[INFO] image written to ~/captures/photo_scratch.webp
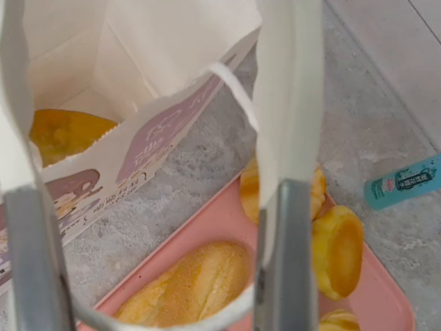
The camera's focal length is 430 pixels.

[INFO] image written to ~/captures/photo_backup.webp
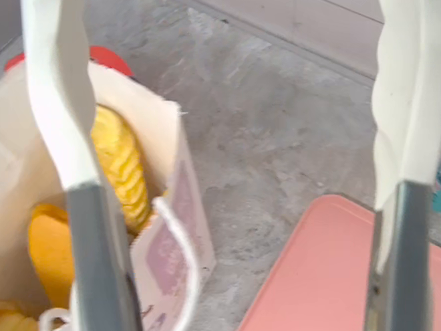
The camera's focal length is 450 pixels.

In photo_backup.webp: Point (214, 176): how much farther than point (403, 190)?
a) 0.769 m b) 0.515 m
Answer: b) 0.515 m
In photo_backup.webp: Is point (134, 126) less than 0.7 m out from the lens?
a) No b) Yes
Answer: b) Yes
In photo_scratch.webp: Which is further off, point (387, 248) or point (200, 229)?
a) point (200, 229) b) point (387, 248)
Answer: b) point (387, 248)
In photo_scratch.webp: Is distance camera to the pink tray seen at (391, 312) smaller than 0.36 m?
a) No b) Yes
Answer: a) No
